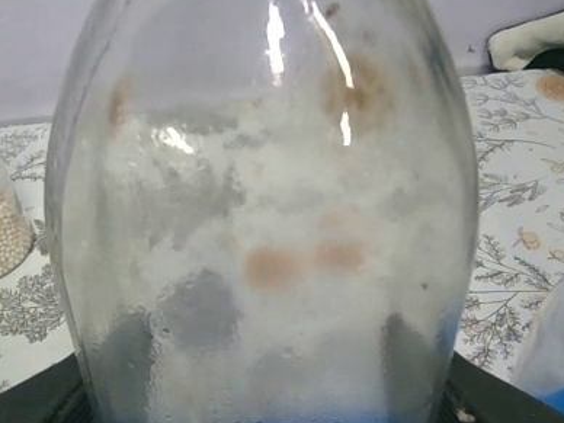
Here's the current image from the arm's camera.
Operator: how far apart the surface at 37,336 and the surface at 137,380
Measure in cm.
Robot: 30.8 cm
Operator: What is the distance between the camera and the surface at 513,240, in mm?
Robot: 389 mm
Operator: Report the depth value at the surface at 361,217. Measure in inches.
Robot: 2.7 in
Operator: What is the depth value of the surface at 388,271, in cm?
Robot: 7.1 cm
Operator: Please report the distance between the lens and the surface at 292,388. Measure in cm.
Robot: 7.4 cm
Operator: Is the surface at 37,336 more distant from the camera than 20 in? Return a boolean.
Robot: False
